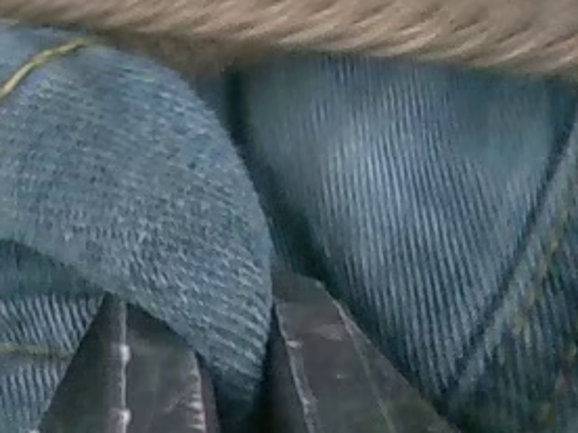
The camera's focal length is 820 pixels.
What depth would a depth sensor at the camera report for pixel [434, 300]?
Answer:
0.093 m
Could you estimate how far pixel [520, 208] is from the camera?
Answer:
0.093 m
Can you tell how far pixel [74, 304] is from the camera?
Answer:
0.091 m
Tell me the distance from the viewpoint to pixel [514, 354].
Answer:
0.094 m
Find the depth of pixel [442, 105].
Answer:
0.091 m
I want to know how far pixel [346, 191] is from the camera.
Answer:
0.093 m
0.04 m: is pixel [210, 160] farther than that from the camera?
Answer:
yes
